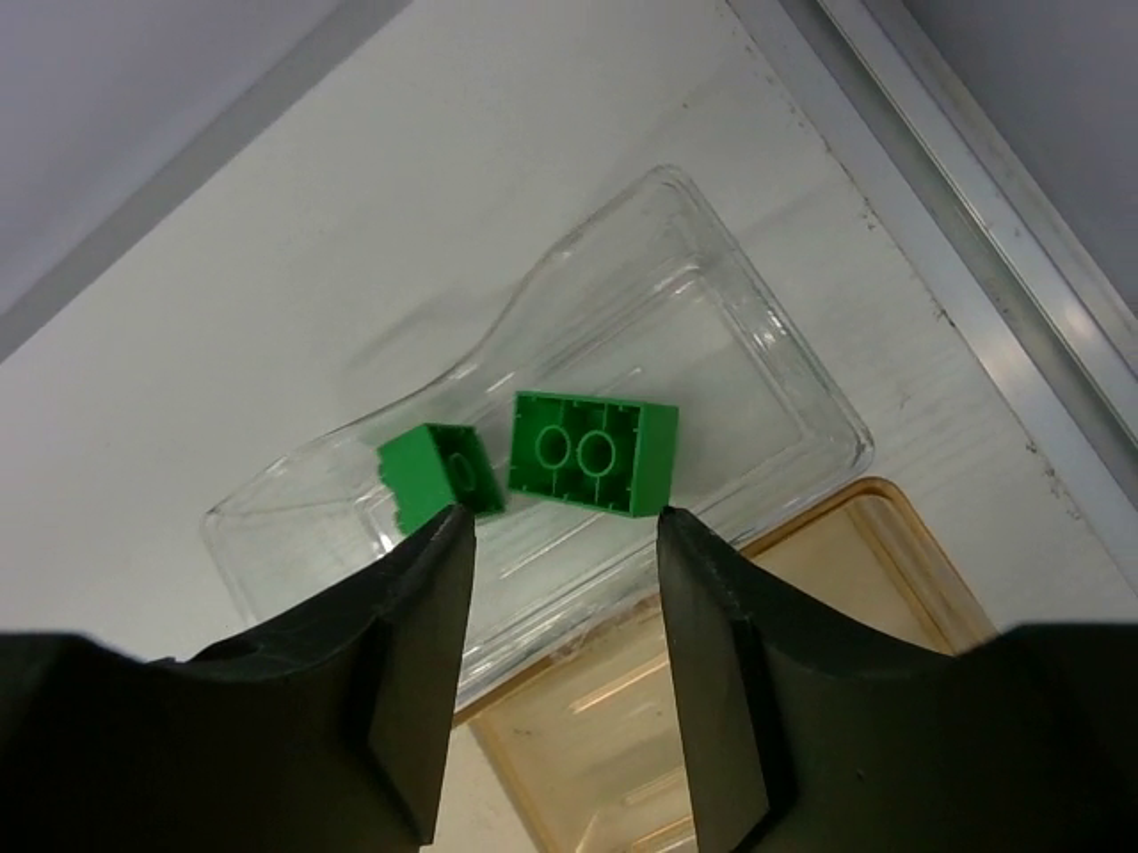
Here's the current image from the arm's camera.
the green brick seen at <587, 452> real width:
3.0 cm.
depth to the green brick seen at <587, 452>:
19.3 cm.
